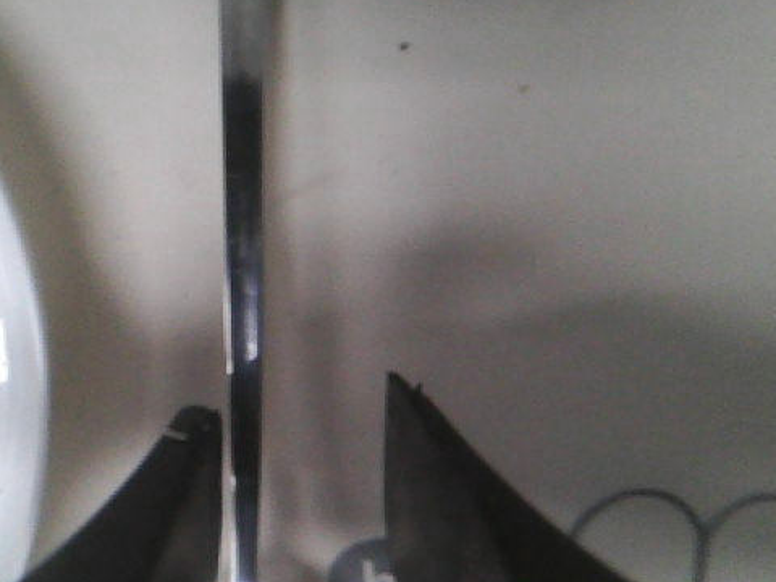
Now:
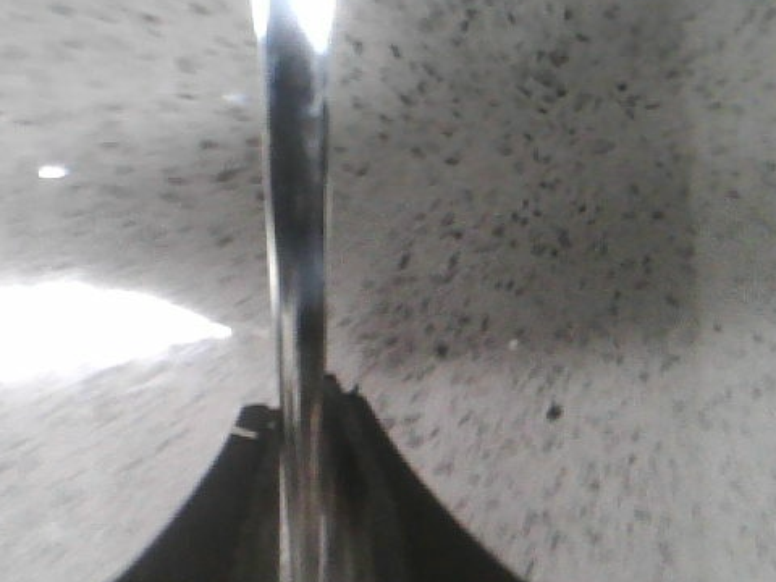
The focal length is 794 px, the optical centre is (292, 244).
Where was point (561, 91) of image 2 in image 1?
out of view
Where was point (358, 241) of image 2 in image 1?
out of view
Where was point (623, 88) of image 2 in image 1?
out of view
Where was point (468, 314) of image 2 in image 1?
out of view
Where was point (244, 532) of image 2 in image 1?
on the gripper
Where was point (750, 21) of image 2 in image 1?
out of view
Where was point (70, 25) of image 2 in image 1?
out of view
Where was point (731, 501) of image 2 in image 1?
out of view
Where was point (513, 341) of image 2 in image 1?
out of view
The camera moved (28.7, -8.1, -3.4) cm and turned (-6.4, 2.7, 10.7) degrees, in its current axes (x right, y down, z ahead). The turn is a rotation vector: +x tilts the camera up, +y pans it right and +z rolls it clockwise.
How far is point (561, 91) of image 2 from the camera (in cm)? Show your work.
In image 1: out of view, so can't triangulate
Estimated depth ≈ 15.1 cm
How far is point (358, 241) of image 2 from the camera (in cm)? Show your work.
In image 1: out of view, so can't triangulate
Estimated depth ≈ 15.8 cm
